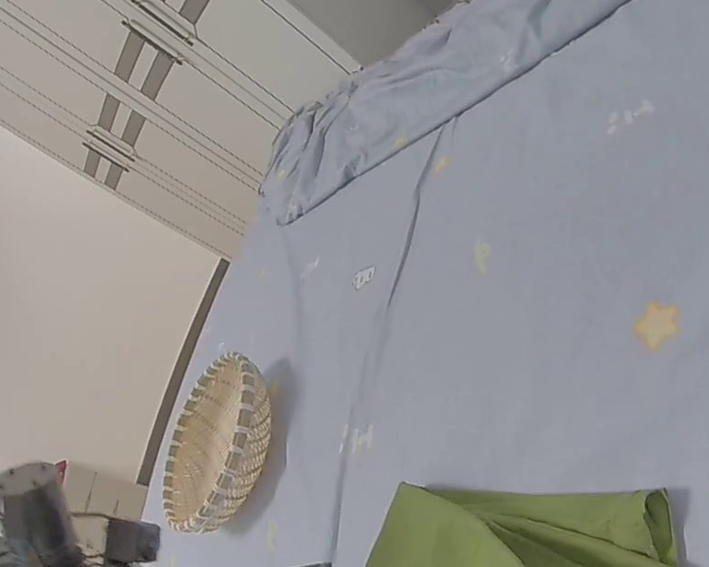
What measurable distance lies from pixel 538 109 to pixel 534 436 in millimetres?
412

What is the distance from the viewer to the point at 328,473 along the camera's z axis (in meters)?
0.52

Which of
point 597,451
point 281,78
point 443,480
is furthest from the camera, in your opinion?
point 281,78

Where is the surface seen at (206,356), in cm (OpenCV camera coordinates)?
(-37.6, 17.2, 123.6)

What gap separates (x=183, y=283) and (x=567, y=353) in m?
4.04

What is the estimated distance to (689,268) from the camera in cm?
27.2

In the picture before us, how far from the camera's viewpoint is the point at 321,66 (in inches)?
57.74

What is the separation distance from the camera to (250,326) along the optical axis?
103.1cm

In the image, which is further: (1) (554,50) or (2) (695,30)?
(1) (554,50)

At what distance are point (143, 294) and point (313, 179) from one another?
3.17 metres

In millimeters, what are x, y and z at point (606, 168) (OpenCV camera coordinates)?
(221, -112, 393)

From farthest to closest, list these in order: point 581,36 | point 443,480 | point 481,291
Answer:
point 581,36, point 481,291, point 443,480

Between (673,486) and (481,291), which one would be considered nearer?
(673,486)

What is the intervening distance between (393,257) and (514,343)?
28.8 cm

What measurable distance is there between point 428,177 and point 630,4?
1.210ft

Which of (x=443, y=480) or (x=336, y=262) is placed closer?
(x=443, y=480)

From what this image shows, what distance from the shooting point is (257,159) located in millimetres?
1951

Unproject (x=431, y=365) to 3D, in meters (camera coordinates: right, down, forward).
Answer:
(0.072, 0.079, 0.461)

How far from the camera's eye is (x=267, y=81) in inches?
62.58

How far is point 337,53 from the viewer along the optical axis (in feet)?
4.61

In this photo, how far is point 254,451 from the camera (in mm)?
632

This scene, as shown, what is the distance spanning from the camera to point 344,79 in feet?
4.81

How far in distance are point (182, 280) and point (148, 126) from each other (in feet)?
7.34
